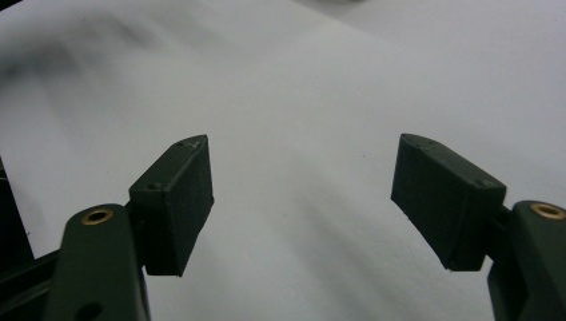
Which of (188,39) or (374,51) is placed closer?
(374,51)

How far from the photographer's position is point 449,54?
0.215 m

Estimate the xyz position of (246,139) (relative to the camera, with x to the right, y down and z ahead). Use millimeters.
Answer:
(-25, -14, 203)

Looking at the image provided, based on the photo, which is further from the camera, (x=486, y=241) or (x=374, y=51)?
(x=374, y=51)

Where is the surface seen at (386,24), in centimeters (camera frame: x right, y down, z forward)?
(8.9, -11.6, 24.8)

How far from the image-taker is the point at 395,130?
0.185 meters

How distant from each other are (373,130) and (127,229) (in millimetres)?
159

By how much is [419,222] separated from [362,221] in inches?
2.60

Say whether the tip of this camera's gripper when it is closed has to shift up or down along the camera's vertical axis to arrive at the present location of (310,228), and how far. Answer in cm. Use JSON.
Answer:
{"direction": "down", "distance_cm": 3.0}

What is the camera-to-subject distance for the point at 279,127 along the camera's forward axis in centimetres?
20.3

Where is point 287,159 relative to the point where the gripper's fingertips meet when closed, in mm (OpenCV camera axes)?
(-6, -7, 75)

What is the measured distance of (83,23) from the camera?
34.6cm

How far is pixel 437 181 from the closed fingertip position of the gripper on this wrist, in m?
0.047

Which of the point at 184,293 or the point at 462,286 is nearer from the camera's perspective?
the point at 462,286

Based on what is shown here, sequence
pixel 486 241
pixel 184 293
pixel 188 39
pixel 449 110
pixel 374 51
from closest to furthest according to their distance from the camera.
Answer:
pixel 486 241, pixel 184 293, pixel 449 110, pixel 374 51, pixel 188 39

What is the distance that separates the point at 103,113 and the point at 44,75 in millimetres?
114

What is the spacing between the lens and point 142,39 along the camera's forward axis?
0.996 ft

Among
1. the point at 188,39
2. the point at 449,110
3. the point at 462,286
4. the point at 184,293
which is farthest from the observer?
the point at 188,39

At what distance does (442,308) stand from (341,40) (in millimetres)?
206

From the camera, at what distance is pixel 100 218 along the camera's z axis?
0.228 feet

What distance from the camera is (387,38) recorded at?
0.237 m

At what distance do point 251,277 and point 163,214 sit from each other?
93mm

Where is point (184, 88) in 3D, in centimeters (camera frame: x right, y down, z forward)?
(-8.3, -6.0, 24.6)

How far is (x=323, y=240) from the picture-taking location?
0.504 feet

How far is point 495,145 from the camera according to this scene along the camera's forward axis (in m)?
0.167

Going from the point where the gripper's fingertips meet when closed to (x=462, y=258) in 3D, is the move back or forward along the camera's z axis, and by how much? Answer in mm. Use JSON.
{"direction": "back", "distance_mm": 36}

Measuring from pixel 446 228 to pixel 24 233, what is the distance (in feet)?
0.808
